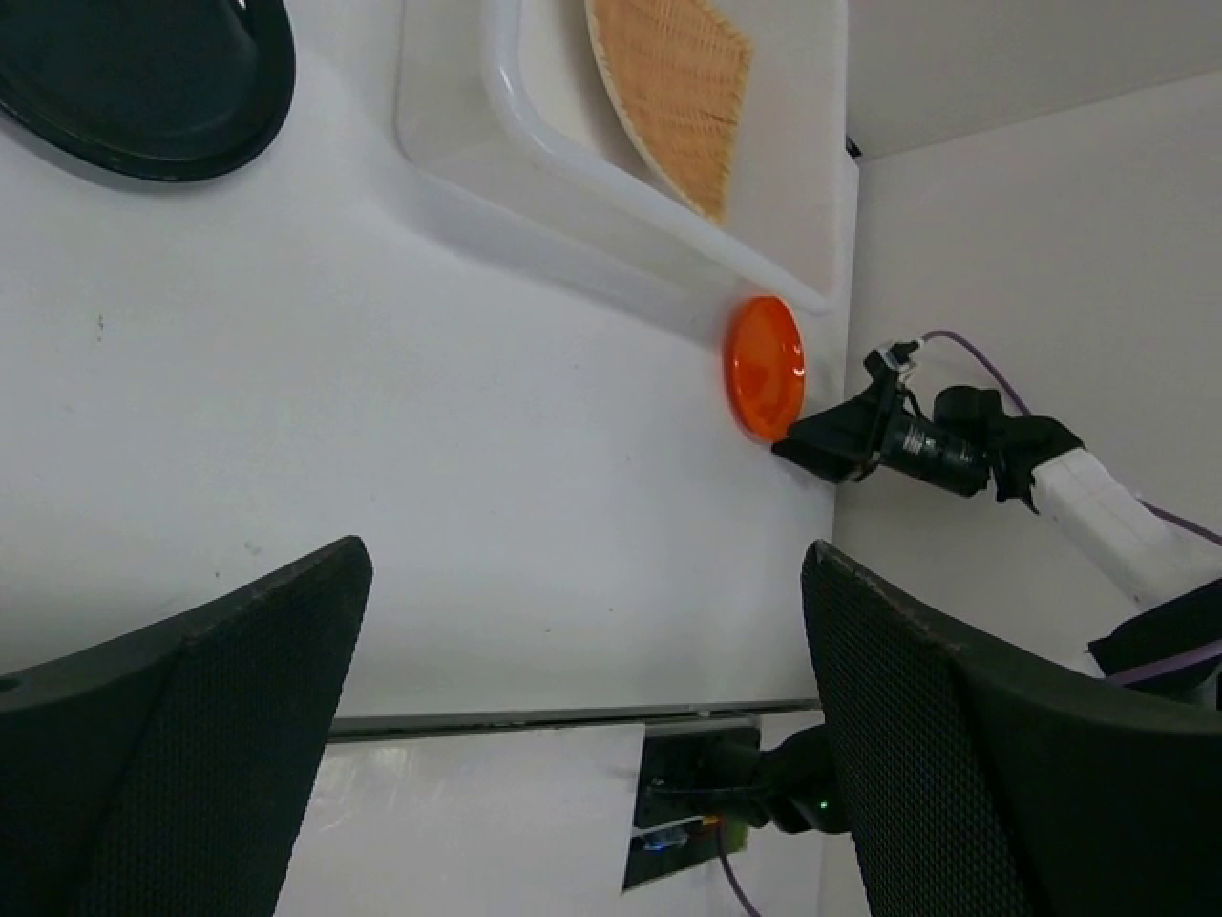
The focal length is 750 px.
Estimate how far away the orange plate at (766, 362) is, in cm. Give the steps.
Actual size ≈ 14.2 cm
Opposite edges: (757, 299), (771, 439)
Size in the image = √((771 - 757)² + (439 - 299)²) = 141 px
Distance = focal length · actual size / size in the image = 750 · 14.2 / 141 = 75.5 cm
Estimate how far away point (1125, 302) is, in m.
0.799
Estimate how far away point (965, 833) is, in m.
0.078
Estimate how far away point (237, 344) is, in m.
0.364
